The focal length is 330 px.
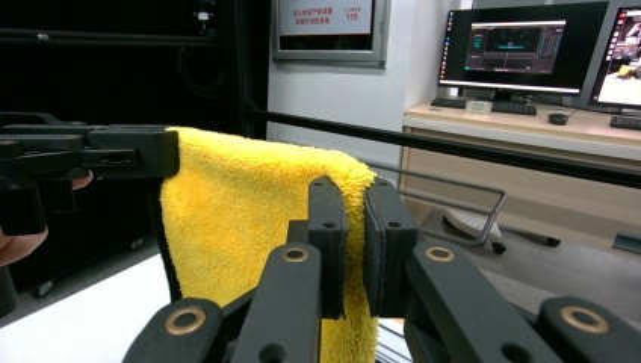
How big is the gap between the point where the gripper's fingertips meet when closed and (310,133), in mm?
1654

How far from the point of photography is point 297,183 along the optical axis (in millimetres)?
128

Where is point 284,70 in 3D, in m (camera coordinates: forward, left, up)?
(1.734, 0.184, 0.586)

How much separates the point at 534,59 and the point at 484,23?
0.282 m

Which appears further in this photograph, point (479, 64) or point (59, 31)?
point (479, 64)

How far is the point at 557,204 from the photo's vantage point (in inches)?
48.67

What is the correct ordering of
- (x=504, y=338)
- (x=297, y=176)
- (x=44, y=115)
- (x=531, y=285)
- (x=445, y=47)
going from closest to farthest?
(x=504, y=338), (x=297, y=176), (x=44, y=115), (x=531, y=285), (x=445, y=47)

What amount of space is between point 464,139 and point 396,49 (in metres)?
0.468

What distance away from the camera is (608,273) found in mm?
1584

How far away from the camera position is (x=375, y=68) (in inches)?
56.85

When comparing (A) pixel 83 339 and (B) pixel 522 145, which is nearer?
(A) pixel 83 339

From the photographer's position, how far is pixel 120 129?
16.5cm

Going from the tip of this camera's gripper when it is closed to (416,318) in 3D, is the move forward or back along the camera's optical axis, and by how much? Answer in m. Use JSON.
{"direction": "back", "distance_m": 0.041}

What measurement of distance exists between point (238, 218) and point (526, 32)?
68.24 inches

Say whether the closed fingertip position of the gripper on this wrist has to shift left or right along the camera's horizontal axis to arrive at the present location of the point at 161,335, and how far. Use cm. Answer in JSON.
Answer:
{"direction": "left", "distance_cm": 3.3}

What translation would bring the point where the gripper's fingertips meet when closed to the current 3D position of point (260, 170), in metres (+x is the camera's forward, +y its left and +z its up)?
(0.026, 0.034, 0.011)

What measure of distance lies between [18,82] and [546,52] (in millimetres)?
2001

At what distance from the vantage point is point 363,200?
0.325ft

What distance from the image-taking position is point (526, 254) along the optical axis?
1.718 m

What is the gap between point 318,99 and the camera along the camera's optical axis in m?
1.664

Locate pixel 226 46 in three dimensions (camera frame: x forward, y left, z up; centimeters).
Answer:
(149.1, 42.7, 61.5)

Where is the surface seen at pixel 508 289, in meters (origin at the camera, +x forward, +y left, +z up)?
(1.472, -0.852, -0.490)

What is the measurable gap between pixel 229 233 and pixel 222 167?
0.114 feet

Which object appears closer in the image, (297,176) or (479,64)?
(297,176)

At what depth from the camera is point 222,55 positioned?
1.528 m

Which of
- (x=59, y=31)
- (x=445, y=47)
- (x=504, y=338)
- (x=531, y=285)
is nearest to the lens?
(x=504, y=338)

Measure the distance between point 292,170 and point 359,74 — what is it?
57.54 inches
